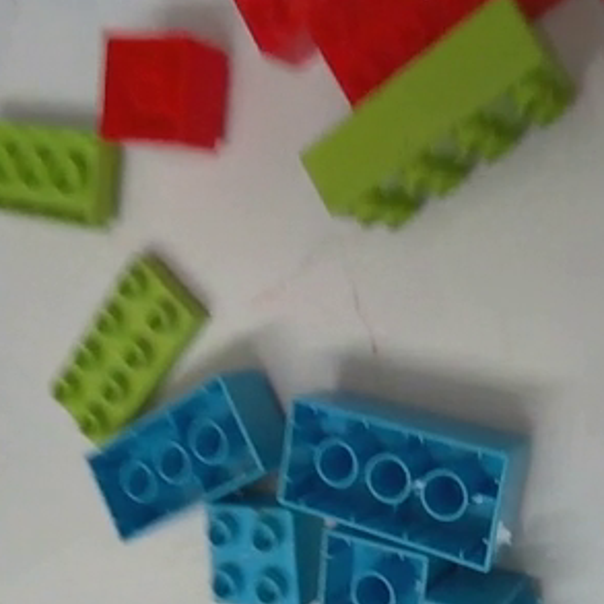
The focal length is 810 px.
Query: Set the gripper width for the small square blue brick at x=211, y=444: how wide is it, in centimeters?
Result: Probably around 3.3 cm.
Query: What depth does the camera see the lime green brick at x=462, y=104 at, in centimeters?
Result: Around 18.7 cm.
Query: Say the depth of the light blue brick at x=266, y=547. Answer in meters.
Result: 0.238 m or so.
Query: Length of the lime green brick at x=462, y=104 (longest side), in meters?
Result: It's 0.063 m long.
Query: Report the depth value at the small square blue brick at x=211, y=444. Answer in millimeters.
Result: Somewhere near 248 mm.
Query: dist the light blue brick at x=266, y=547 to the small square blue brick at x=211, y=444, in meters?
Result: Roughly 0.036 m.
